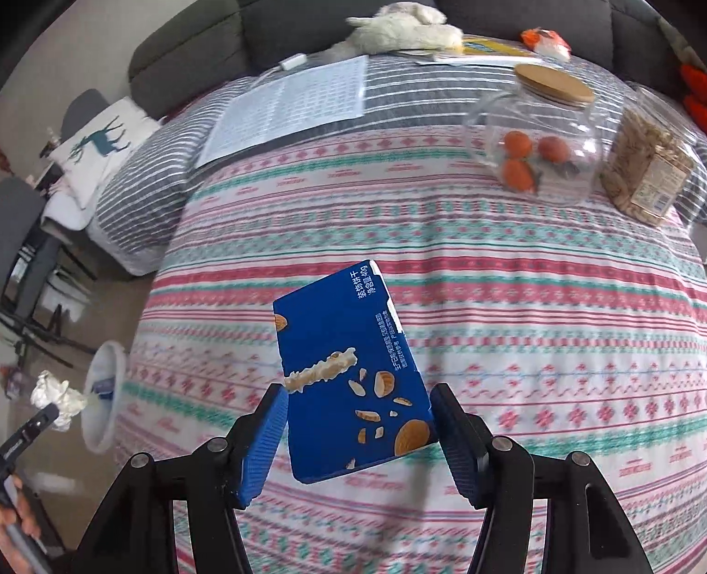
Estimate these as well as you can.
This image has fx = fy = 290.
**Work out how far the table at pixel (519, 315) is from the camera's viewpoint. [cm]**
19.0 cm

**Work out how far the box at pixel (353, 375) is from the camera's viewpoint. [cm]**
10.8 cm

**Work out how far the paper sheet at pixel (289, 102) is from the camera's viewpoint. [cm]**
38.4 cm

**Work out how far pixel (351, 251) is from the camera's viewpoint. [cm]**
26.4 cm

**Work out how far pixel (164, 226) is from the camera's viewpoint. [cm]**
56.1 cm

**Work out how far pixel (551, 418) is from the camera's viewpoint. [cm]**
14.6 cm

**Is pixel (525, 339) or pixel (177, 120) the nearer one?**
Pixel (525, 339)

**How far apart are the table at pixel (519, 315) and the paper sheet at pixel (289, 102) in real space, point to point? [cm]**
44.0 cm

